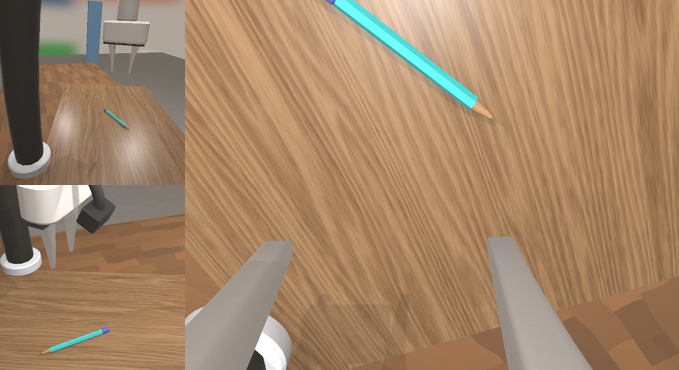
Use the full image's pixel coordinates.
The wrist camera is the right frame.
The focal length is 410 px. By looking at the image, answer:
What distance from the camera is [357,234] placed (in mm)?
294

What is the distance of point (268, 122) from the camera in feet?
0.823

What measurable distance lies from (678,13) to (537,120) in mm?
94

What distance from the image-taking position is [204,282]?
12.27 inches

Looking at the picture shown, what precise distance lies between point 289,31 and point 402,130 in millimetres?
84

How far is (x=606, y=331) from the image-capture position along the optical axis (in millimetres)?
355

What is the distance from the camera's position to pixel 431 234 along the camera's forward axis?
11.69 inches

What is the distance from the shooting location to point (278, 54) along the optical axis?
231mm

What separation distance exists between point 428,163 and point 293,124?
0.088 metres

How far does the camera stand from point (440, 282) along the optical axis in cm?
32.0

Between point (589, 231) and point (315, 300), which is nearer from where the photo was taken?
point (589, 231)

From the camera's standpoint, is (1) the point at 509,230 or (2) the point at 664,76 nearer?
(2) the point at 664,76

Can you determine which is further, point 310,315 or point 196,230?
point 310,315

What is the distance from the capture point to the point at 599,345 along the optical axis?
1.193ft

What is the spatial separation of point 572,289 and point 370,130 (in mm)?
204

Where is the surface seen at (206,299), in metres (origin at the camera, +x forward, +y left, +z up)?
(0.320, 0.175, -0.089)

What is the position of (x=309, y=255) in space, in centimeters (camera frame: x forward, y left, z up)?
(30.2, 9.0, -5.2)

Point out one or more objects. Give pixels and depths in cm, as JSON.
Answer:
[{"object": "pencil", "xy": [410, 55], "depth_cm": 22.6}]
